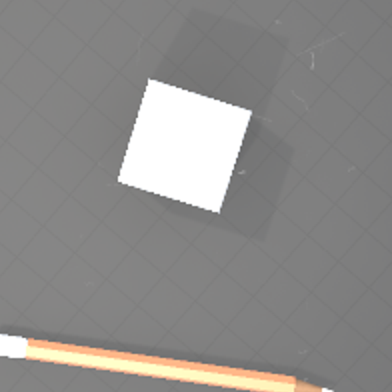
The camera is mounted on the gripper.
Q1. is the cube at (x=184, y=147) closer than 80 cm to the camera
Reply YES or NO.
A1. YES

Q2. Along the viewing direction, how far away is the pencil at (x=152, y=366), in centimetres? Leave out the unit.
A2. 34.8

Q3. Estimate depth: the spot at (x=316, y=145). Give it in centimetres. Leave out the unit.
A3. 34.8

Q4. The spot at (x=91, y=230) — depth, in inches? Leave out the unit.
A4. 13.7

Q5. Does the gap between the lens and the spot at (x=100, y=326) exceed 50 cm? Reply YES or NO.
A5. NO

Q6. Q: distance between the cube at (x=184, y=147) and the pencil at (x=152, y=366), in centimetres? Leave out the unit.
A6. 8.6

